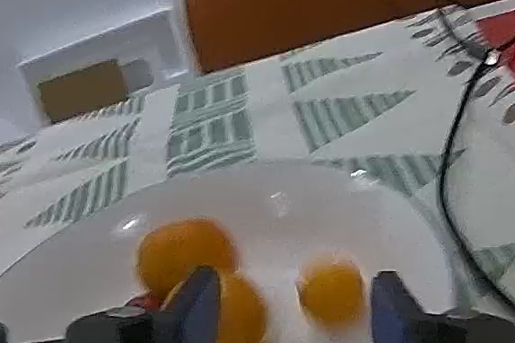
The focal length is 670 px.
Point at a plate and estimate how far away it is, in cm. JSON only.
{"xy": [59, 259], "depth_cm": 29.2}
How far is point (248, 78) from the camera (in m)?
0.509
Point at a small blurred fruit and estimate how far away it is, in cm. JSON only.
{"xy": [330, 293], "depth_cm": 23.4}
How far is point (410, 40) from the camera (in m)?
0.487
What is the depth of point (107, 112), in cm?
54.2
